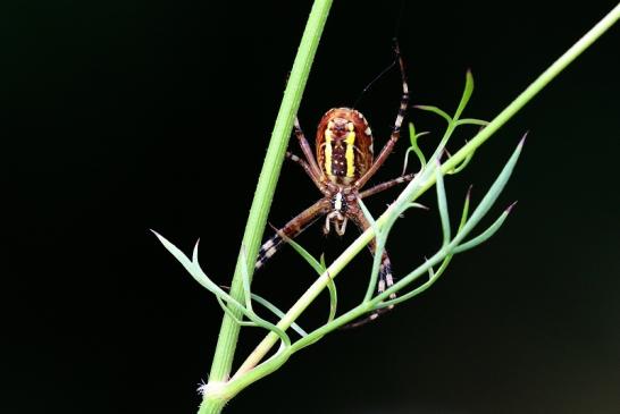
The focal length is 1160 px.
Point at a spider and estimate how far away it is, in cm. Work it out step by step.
Position in the image: (342, 178)
Edge pixels: (351, 323), (396, 44)
Apparent size = sqrt((396 - 351)^2 + (323 - 44)^2) = 283 px
Physical size ≈ 3.8 cm
Depth = focal length * physical size / apparent size = 1160 * 3.8 / 283 = 15.6 cm
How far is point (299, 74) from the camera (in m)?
0.11
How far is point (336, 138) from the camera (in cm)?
14.8
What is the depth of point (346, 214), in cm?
17.1
